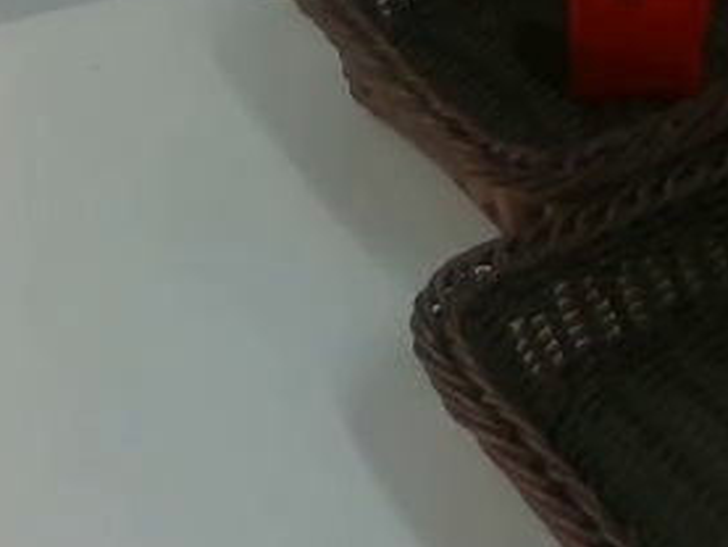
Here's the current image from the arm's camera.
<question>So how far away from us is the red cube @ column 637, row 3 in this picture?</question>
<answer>23.3 inches</answer>
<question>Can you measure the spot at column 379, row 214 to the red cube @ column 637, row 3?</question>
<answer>4.8 inches</answer>
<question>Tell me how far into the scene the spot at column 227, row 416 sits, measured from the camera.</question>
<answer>21.8 inches</answer>
